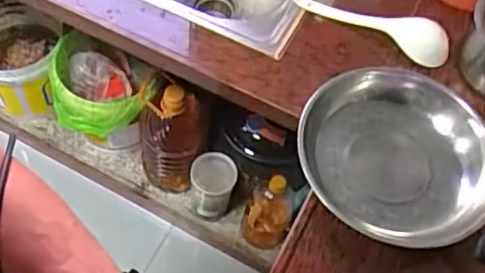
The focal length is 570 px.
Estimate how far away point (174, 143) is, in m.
1.288
